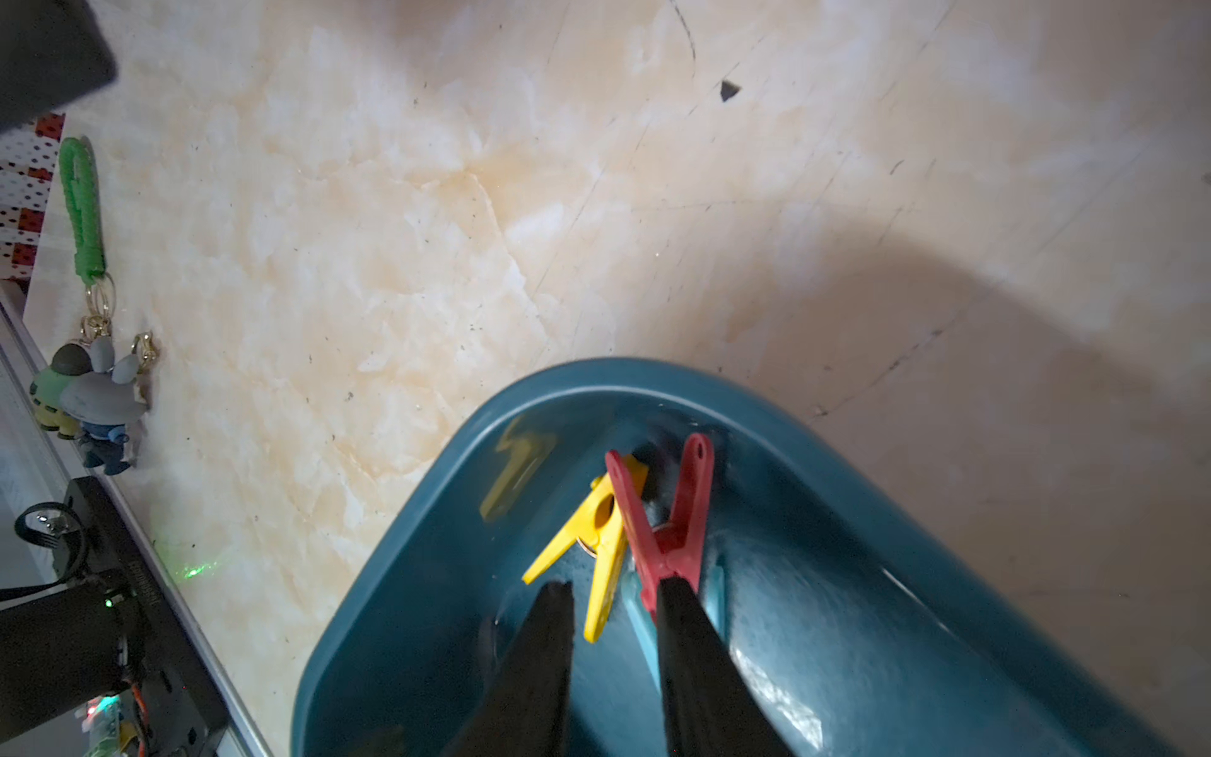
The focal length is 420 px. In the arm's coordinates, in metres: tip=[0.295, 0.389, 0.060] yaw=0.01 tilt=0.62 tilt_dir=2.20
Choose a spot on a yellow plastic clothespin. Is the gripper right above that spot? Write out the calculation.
Yellow plastic clothespin: at (595, 524)
Spot straight below the gripper: (637, 580)
Error right in the image ≈ -0.018 m
Error up in the image ≈ 0.008 m
Image right, in the arm's axes = (cos(yaw), sin(yaw)) = (cos(0.01), sin(0.01)) = (1.000, 0.010)
Image up, in the arm's axes = (-sin(yaw), cos(yaw)) = (-0.010, 1.000)
Move = error right × image right + error up × image up = -0.018 × (1.000, 0.010) + 0.008 × (-0.010, 1.000) = (-0.018, 0.008) m
New position = tip + move = (0.295, 0.389) + (-0.018, 0.008) = (0.277, 0.397) m
Length of the move = √((-0.018)² + 0.008²) = 0.01970 m
Lined up (within 0.02 m)? 0.01970 < 0.02, so yes
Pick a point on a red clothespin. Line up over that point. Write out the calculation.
Red clothespin: at (666, 550)
Spot straight below the gripper: (637, 580)
Error right in the image ≈ 0.007 m
Error up in the image ≈ 0.007 m
Image right, in the arm's axes = (cos(yaw), sin(yaw)) = (cos(0.01), sin(0.01)) = (1.000, 0.010)
Image up, in the arm's axes = (-sin(yaw), cos(yaw)) = (-0.010, 1.000)
Move = error right × image right + error up × image up = 0.007 × (1.000, 0.010) + 0.007 × (-0.010, 1.000) = (0.007, 0.007) m
New position = tip + move = (0.295, 0.389) + (0.007, 0.007) = (0.302, 0.396) m
Length of the move = √(0.007² + 0.007²) = 0.010 m
Lined up already (within 0.02 m)? 0.010 < 0.02, so yes
